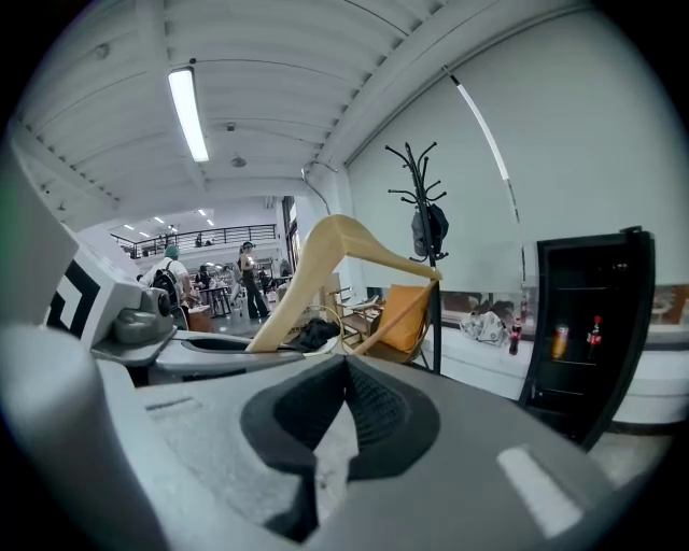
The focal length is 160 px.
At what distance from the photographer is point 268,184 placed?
2714 mm

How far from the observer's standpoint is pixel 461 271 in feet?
3.558

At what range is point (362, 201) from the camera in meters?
2.062

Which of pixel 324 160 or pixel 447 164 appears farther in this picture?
pixel 324 160

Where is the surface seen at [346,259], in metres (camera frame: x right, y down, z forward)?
(0.002, -0.201, 2.213)

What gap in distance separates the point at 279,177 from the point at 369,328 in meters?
3.119

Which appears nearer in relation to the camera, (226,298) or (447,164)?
(447,164)

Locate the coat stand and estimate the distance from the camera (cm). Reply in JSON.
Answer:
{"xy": [430, 249], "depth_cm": 82.8}

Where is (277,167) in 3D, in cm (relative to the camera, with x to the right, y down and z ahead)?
(-121.3, -189.4, 244.3)

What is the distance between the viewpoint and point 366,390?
8.0 centimetres

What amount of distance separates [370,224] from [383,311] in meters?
1.122

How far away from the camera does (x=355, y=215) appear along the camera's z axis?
223.6cm

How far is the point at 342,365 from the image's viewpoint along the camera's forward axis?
9.8cm

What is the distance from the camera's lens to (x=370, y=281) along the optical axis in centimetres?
215.7

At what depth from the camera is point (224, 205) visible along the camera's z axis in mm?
3892

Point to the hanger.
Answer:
(324, 257)

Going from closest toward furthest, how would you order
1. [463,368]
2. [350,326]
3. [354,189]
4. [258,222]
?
[463,368] → [350,326] → [354,189] → [258,222]

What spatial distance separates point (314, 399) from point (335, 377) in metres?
0.021

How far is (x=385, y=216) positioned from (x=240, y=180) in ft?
8.941
